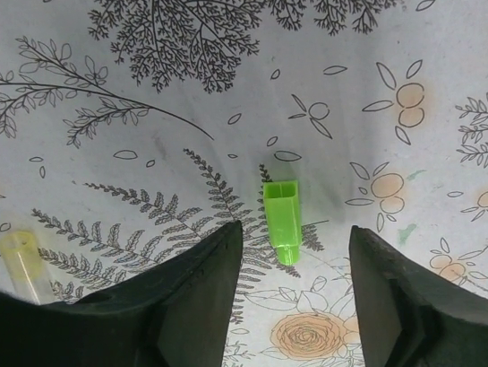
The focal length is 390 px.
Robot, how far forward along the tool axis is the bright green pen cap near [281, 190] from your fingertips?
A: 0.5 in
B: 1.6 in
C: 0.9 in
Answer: A
